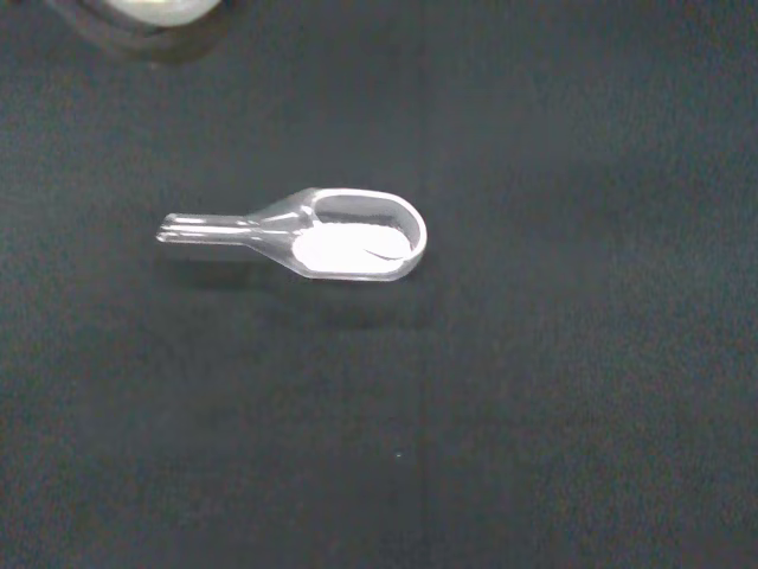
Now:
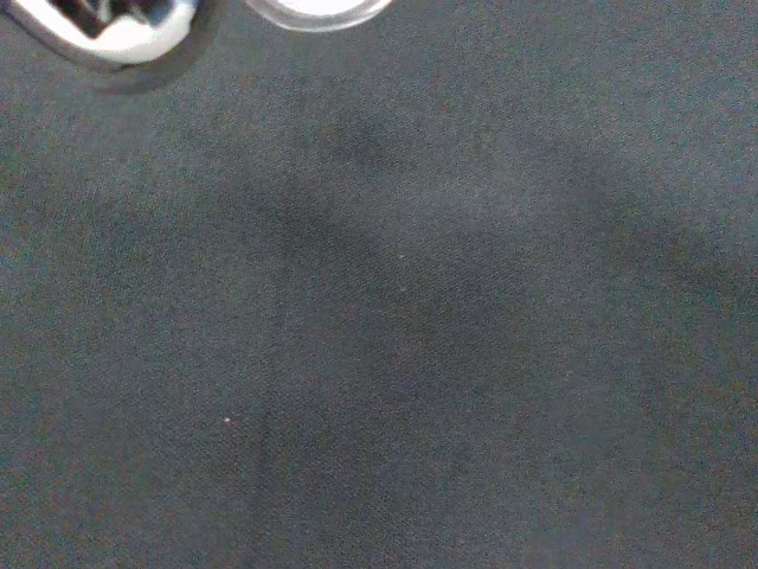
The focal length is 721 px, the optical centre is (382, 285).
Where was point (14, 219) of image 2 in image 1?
[259, 344]
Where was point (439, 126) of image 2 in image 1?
[513, 254]
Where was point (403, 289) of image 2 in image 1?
[500, 364]
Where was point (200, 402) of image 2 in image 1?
[381, 444]
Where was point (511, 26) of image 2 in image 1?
[556, 179]
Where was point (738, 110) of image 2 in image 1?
[730, 216]
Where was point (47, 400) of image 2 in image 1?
[293, 449]
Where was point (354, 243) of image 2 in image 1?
[465, 337]
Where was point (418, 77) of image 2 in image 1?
[495, 223]
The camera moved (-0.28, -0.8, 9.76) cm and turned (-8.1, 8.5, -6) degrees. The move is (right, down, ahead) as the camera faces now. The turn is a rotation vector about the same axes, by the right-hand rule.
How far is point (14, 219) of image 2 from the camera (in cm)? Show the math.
Match in image 1: (259, 344)
Lens distortion: small
With the camera's turn undone = (259, 344) rotated by (8.1, -8.5, 6) degrees = (145, 223)
Disparity in x = 145 - 14 = 131 px
Pixels from centre = 145 - 382 = -237 px
Depth = (focal length · move right - pixels from centre · move ahead) / disparity = (721 · (-0.28) - (-237) · 9.76) / 131 = (-201.88 - (-2313.12)) / 131 = 2111.24 / 131 = 16.1 cm
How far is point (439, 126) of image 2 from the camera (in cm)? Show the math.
Match in image 1: (513, 254)
Lens distortion: small
With the camera's turn undone = (513, 254) rotated by (8.1, -8.5, 6) degrees = (414, 160)
Disparity in y = 160 - 126 = 34 px
Pixels from centre = 160 - 285 = -125 px
Depth = (focal length · move down - pixels from centre · move ahead) / disparity = (721 · (-0.8) - (-125) · 9.76) / 34 = (-576.8 - (-1220)) / 34 = 643.2 / 34 = 18.9 cm
